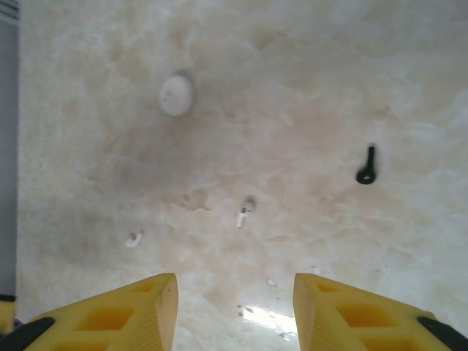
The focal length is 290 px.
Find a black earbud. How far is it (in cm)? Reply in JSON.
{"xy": [366, 175], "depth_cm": 24.4}
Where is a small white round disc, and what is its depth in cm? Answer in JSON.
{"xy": [176, 96], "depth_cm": 34.4}
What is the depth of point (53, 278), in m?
0.537
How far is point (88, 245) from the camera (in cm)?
47.6
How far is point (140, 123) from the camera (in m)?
0.408
